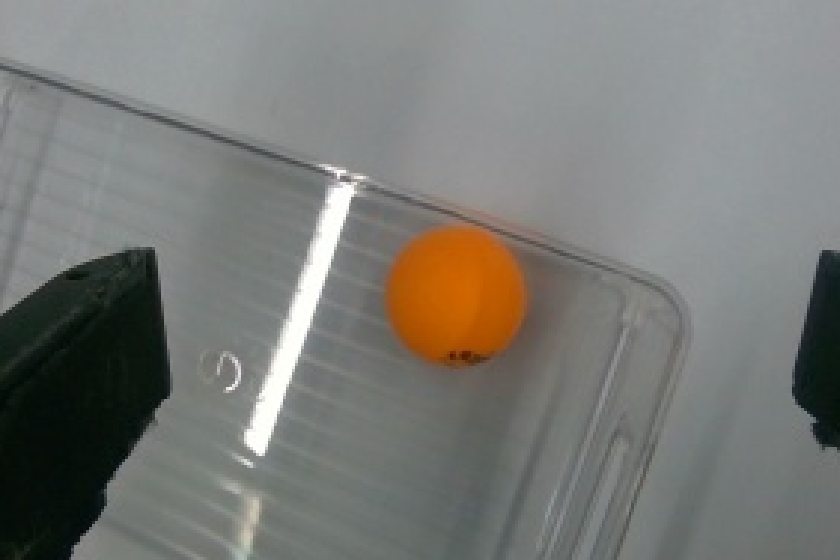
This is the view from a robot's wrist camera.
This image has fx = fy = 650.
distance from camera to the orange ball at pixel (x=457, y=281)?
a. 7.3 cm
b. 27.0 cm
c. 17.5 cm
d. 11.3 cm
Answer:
c
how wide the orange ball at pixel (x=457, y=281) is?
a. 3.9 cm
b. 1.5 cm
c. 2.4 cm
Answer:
a
